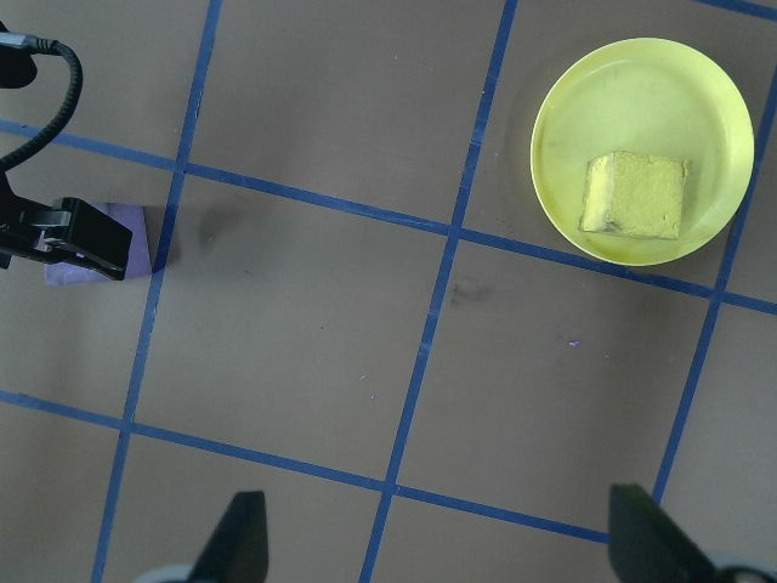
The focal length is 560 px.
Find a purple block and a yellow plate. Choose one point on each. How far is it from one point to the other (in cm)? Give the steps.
Purple block: pixel (61, 273), depth: about 45.7 cm
Yellow plate: pixel (648, 96), depth: about 47.4 cm
Difference across the image: about 51.0 cm
Depth difference = 47.4 - 45.7 = 1.7 cm
Straight-line distance = sqrt(difference across the image^2 + depth difference^2) = sqrt(51.0^2 + 1.7^2) = 51.0 cm
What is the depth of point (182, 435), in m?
0.513
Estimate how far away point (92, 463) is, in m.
0.517
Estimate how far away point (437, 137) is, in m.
0.484
